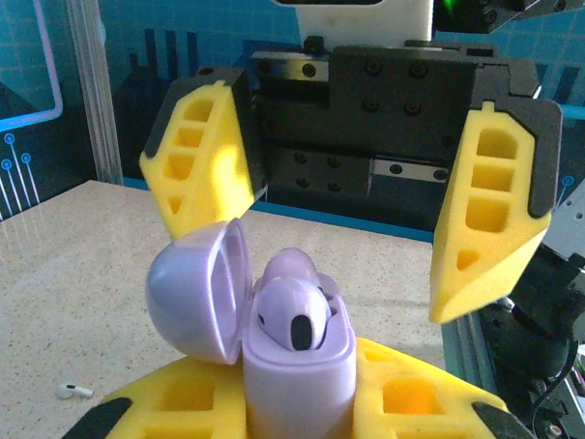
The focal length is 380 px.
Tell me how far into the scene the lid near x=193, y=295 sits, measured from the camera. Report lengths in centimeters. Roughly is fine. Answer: Roughly 6 cm from the viewpoint.
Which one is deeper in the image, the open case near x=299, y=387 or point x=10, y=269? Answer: Probably point x=10, y=269.
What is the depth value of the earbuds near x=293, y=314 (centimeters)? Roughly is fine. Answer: About 6 cm.
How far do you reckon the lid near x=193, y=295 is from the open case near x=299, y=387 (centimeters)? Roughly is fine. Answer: They're about 2 cm apart.
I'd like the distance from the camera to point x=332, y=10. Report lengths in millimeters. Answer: Depth: 142 mm.
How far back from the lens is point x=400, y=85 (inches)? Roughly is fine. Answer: Its depth is about 5 in.
